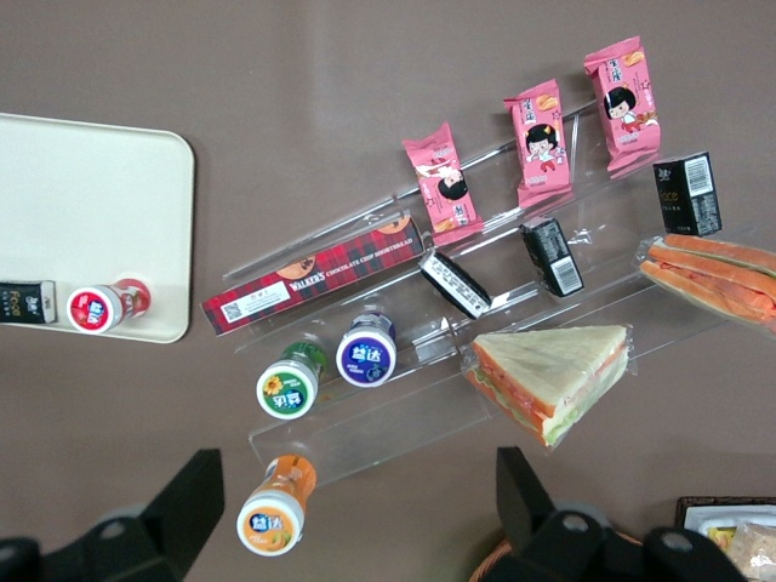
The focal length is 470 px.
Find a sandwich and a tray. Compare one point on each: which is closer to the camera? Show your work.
Sandwich: pixel (725, 278), depth ≈ 35.6 cm
Tray: pixel (98, 197), depth ≈ 58.2 cm
Depths: 35.6 < 58.2
Closer to the camera: sandwich
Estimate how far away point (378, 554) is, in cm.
65.8
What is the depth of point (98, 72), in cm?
55.7
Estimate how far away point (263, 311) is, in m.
0.488
